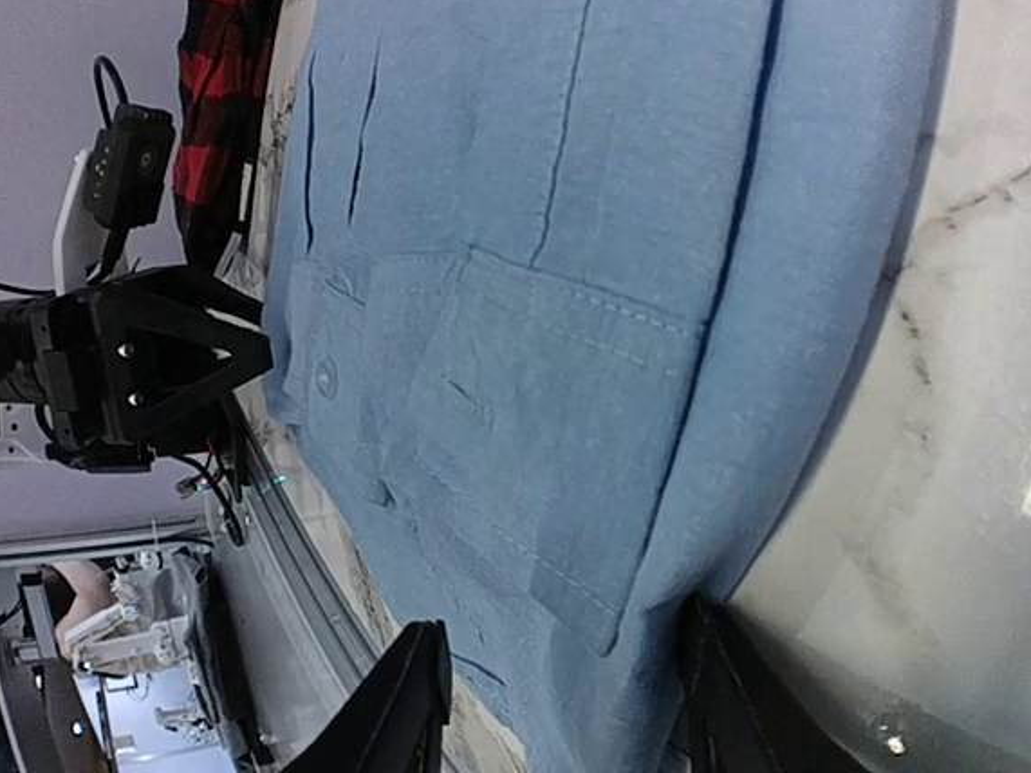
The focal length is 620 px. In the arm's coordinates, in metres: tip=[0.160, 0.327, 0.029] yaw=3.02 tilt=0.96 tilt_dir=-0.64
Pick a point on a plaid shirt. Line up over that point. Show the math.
Plaid shirt: at (232, 24)
Spot straight below the gripper: (598, 634)
Offset right in the picture ≈ -0.314 m
Offset up in the picture ≈ 0.245 m
Picture right, in the arm's axes = (cos(yaw), sin(yaw)) = (cos(3.02), sin(3.02)) = (-0.993, 0.121)
Picture up, in the arm's axes = (-sin(yaw), cos(yaw)) = (-0.121, -0.993)
Move = offset right * picture right + offset up * picture up = -0.314 * (-0.993, 0.121) + 0.245 * (-0.121, -0.993) = (0.282, -0.281) m
Target = tip + move = (0.160, 0.327) + (0.282, -0.281) = (0.442, 0.046) m
Distance to move = sqrt(0.282^2 + (-0.281)^2) = 0.398 m
Lined up before moving (within 0.02 m)? 0.398 >= 0.02, so no
